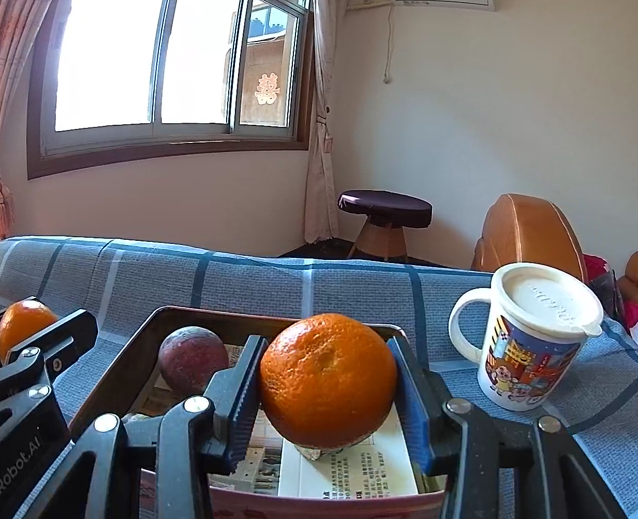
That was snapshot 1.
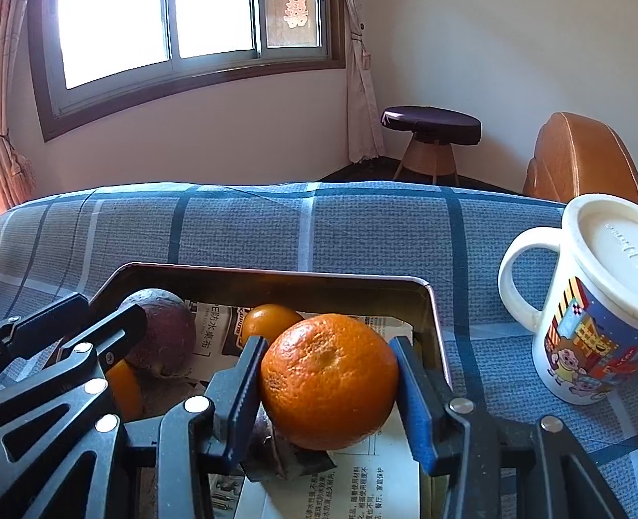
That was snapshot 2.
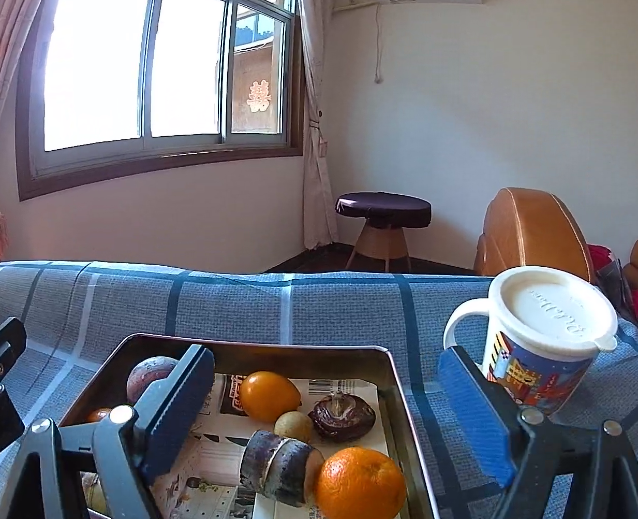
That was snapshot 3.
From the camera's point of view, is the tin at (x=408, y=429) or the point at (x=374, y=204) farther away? the point at (x=374, y=204)
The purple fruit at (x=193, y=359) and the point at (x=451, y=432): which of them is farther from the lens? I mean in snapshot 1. the purple fruit at (x=193, y=359)
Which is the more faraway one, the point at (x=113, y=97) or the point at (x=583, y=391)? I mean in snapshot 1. the point at (x=113, y=97)
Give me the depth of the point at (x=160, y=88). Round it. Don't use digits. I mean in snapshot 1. one hundred seventeen centimetres
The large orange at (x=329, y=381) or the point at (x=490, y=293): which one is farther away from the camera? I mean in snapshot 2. the point at (x=490, y=293)
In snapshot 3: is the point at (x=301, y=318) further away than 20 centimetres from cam yep
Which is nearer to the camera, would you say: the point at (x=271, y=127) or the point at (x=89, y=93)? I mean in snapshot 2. the point at (x=89, y=93)
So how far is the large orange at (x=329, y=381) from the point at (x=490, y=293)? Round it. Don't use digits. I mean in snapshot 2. fifteen centimetres
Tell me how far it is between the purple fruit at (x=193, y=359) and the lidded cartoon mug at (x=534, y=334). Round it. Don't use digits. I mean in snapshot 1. twenty-three centimetres
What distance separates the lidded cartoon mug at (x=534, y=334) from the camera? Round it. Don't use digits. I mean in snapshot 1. seventeen centimetres
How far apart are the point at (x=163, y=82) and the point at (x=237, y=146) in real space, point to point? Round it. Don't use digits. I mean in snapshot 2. fifty-three centimetres
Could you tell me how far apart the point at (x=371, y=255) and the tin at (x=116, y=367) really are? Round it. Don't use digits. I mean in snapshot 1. one hundred eighty-nine centimetres
